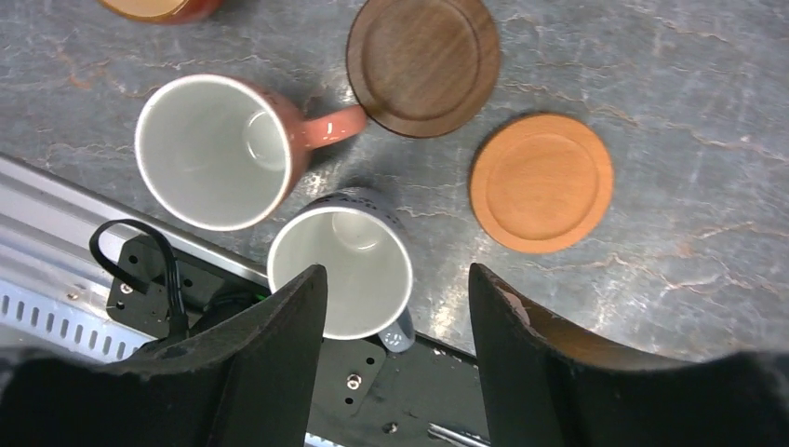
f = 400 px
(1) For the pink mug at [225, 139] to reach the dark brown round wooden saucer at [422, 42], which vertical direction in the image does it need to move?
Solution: up
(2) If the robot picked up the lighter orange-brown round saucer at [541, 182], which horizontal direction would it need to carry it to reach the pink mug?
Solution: left
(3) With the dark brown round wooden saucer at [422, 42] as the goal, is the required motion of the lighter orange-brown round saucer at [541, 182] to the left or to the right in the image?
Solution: left
